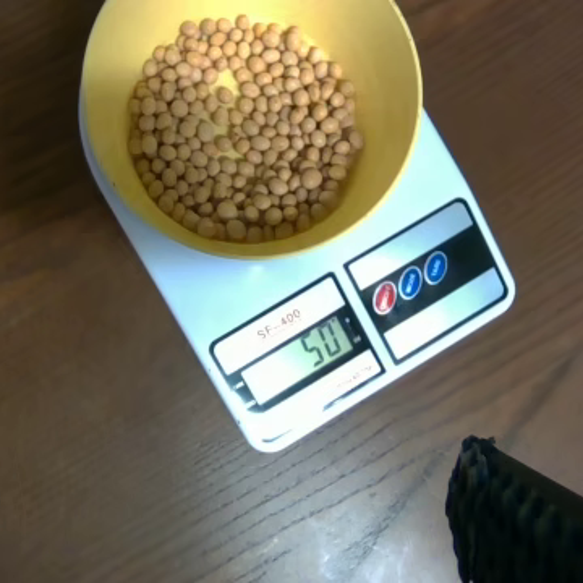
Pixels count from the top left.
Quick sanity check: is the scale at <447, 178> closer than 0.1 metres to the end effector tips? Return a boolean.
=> false
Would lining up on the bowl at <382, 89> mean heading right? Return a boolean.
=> true
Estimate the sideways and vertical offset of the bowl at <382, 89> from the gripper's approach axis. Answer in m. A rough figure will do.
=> 0.06 metres to the right / 0.05 metres up
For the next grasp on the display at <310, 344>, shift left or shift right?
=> right
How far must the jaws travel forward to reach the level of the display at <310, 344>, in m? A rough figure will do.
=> about 0.14 metres
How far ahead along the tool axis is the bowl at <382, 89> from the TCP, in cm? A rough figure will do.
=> about 15 centimetres
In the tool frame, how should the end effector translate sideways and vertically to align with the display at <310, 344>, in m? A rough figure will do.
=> 0.04 metres to the right / 0.06 metres down
